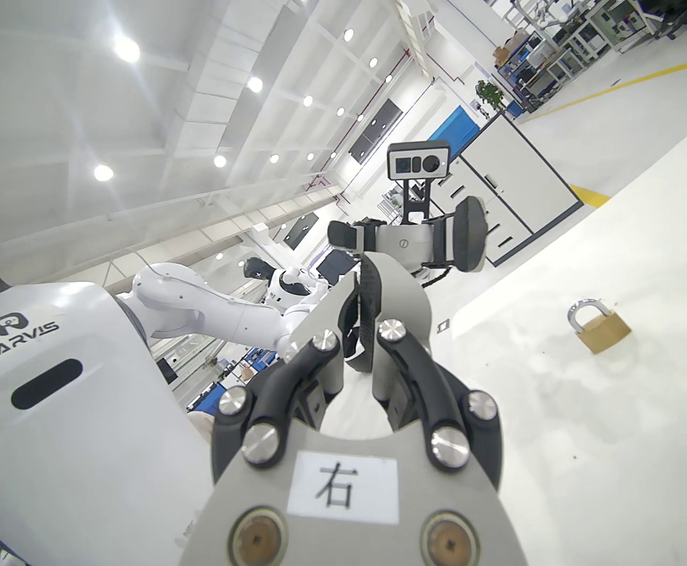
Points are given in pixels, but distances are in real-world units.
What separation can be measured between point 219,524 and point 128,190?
13.793ft

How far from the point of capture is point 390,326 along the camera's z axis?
8.6cm

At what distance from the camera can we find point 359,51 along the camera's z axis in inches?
170.95

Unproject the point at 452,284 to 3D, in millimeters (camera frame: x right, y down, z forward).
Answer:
(1020, 106, 2499)

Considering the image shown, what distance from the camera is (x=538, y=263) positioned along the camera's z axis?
48.0 cm

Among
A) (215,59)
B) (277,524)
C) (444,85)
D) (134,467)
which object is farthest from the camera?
(444,85)

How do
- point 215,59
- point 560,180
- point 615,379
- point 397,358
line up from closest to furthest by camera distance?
1. point 397,358
2. point 615,379
3. point 560,180
4. point 215,59

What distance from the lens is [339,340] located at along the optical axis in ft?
0.283

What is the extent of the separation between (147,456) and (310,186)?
602.9 cm

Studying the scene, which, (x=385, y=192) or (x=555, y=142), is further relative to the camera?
(x=385, y=192)

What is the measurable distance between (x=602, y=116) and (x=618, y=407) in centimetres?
356.0

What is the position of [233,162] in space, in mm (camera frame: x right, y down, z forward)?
(-1829, -1798, 4041)

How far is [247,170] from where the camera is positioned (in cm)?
443.4

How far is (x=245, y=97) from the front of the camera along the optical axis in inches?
133.68

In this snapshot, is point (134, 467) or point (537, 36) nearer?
point (134, 467)

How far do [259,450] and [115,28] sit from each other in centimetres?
340.9

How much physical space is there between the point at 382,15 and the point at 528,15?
2.337 metres

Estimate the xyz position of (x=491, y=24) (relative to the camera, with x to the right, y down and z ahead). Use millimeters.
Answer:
(2392, -4188, 3998)

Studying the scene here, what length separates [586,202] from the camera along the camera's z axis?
1.687 meters

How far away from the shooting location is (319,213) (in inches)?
215.67

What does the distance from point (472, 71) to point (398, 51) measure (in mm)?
1591

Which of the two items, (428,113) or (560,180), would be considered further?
(428,113)

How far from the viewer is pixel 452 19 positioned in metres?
4.082
